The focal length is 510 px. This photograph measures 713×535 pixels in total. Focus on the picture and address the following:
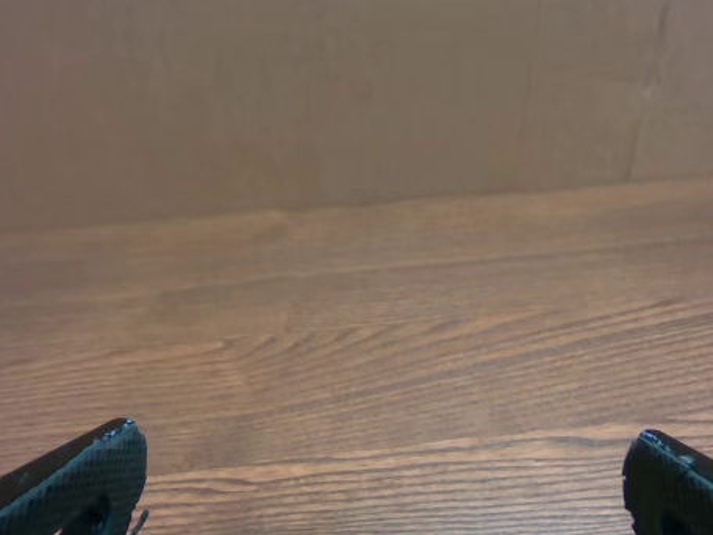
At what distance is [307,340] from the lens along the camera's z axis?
0.395 meters

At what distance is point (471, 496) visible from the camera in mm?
266

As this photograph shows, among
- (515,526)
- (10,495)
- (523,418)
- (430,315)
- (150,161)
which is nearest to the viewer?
(10,495)

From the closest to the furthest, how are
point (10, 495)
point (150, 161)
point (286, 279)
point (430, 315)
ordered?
point (10, 495) → point (430, 315) → point (286, 279) → point (150, 161)

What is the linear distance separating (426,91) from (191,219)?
0.309 meters

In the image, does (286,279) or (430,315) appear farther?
(286,279)

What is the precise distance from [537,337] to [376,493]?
0.176 meters

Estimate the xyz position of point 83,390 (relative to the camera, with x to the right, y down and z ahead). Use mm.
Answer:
(-191, 86, 368)

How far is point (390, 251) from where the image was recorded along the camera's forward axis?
50.8 centimetres

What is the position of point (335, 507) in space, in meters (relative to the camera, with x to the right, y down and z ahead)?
(-0.011, 0.127, 0.269)

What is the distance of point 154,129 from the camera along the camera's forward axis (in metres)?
0.557

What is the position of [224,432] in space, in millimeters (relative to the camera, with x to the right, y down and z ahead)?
(-82, 103, 322)

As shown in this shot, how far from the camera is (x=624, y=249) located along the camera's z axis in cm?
47.6

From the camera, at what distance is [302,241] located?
0.543 meters

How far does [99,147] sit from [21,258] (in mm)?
143

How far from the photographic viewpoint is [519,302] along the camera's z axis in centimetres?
41.6

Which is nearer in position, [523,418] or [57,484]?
[57,484]

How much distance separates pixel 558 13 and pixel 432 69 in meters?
0.143

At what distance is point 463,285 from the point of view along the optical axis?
444 millimetres

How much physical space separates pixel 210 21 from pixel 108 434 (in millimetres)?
505

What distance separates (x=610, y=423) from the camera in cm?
29.9

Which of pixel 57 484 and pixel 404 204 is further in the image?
pixel 404 204

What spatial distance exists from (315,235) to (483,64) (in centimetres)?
25.8
